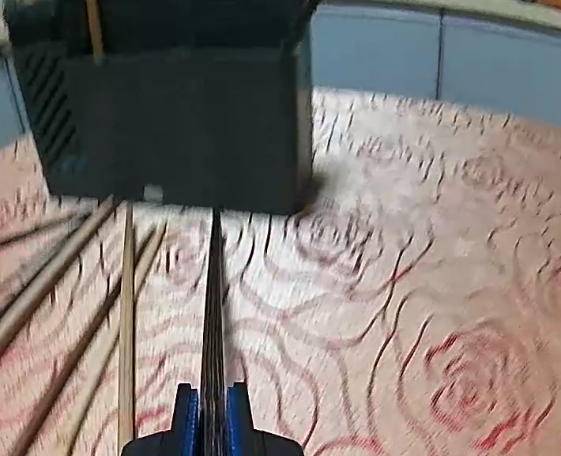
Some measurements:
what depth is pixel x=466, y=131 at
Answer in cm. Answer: 47.6 cm
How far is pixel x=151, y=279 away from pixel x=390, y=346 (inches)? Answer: 5.5 in
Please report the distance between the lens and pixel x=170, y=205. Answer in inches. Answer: 13.7 in
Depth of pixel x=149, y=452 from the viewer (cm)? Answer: 8.1 cm
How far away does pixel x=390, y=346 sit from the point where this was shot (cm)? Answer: 23.0 cm
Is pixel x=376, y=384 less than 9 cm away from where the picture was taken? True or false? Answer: False
